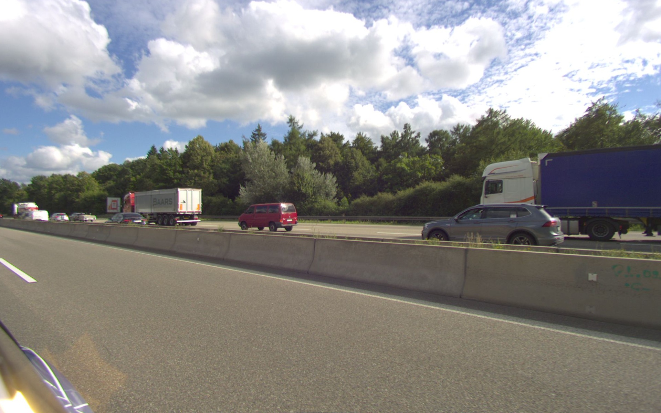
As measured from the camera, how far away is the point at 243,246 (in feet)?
32.3

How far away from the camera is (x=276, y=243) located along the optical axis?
29.5ft

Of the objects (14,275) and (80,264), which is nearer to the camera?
(14,275)

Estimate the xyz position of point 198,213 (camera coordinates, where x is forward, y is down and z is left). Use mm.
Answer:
(34335, 833, 12660)

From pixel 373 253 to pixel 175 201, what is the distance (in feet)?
101

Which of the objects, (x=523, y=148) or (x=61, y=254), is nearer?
(x=61, y=254)

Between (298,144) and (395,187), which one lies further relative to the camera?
(298,144)

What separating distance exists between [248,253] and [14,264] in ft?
23.8

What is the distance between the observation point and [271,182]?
51.3 meters

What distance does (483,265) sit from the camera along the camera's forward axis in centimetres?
559

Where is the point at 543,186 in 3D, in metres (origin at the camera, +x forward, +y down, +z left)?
(16.61, -0.89, -10.53)

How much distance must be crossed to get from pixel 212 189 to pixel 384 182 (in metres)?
35.1

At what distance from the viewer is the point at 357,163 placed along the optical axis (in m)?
58.2

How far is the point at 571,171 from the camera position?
15.9 meters

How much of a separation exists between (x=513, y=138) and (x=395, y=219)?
30667mm

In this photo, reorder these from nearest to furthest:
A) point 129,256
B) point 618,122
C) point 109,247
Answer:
point 129,256, point 109,247, point 618,122

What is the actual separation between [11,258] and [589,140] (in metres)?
53.1

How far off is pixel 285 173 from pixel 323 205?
361 inches

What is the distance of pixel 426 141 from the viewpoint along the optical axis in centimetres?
7675

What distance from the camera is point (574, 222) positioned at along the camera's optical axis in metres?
10.2

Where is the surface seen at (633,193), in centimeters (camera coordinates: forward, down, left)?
(1449, -50, -1298)

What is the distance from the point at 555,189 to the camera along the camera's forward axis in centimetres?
1693

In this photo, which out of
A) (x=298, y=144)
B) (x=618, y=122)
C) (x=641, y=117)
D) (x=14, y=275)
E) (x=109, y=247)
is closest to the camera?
(x=14, y=275)
